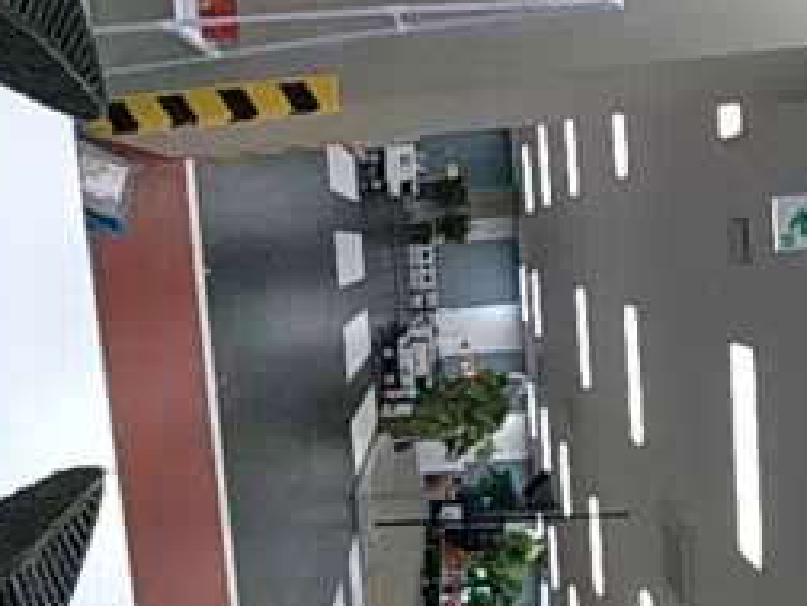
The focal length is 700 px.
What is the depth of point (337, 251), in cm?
682.1
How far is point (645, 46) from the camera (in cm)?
193.1
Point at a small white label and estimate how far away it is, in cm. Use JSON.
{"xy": [802, 213], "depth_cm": 279.8}
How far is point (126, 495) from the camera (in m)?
2.295
